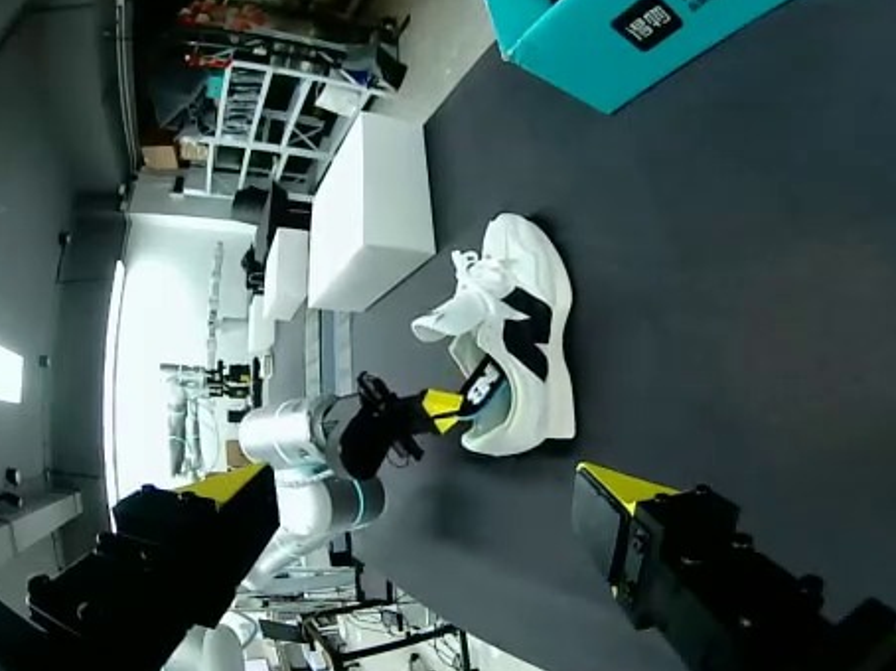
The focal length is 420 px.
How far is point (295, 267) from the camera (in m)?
1.683
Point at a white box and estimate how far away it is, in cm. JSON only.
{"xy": [372, 237], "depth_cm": 67.7}
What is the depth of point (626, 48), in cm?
29.9
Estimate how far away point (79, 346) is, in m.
3.564
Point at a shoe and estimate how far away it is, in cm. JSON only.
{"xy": [504, 316], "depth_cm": 43.4}
